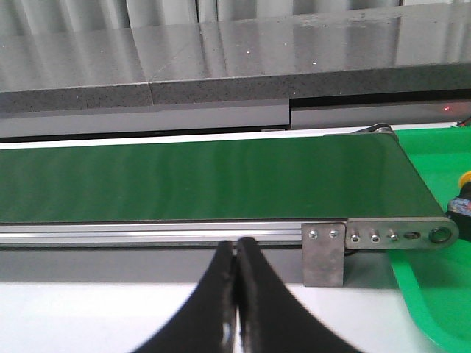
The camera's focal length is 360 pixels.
Q: How far back from the lens is the metal bracket?
(A) 11.9 in (B) 4.9 in (C) 7.6 in
A: A
Q: How far off is the button located at (466, 179) from the metal bracket located at (324, 254)?
(A) 74.0 in (B) 8.1 in (C) 17.0 in (D) 35.4 in
A: B
Q: width of the metal bracket?
(A) 3.7 in (B) 2.2 in (C) 1.3 in
A: C
Q: Find which of the button and the green tray lies farther from the camera.
(A) the green tray (B) the button
A: B
